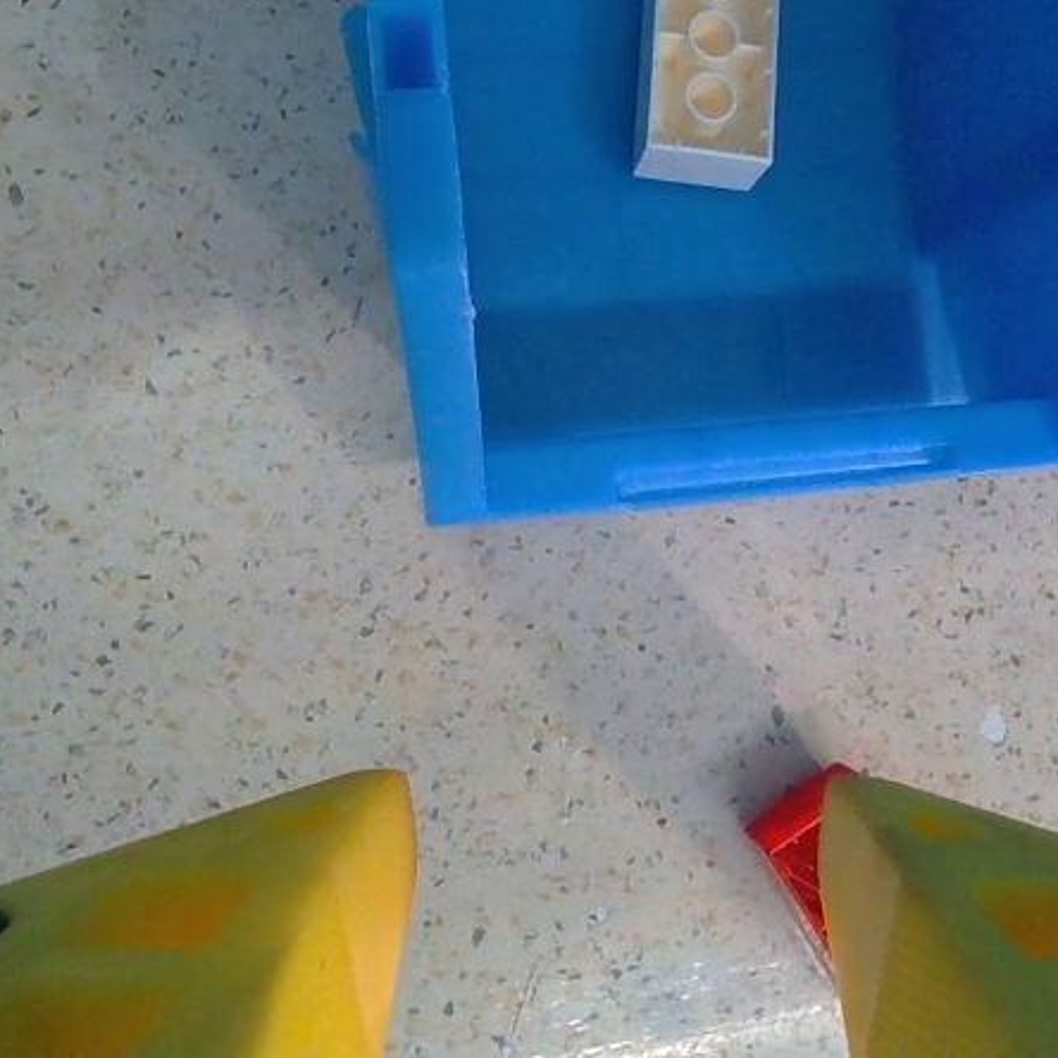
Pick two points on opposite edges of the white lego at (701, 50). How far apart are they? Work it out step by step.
Physical size ≈ 3.3 cm
Opposite edges: (645, 48), (776, 54)
Size in the image = √((776 - 645)² + (54 - 48)²) = 131 px
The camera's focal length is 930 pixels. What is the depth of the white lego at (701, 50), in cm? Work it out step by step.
Depth = focal length × physical size / size in the image = 930 × 3.3 / 131 = 23.4 cm
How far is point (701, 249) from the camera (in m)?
0.249
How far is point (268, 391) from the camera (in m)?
0.231
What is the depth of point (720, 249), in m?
0.249
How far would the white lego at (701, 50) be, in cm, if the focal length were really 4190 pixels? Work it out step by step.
Depth = focal length × physical size / size in the image = 4190 × 3.3 / 131 = 105.5 cm
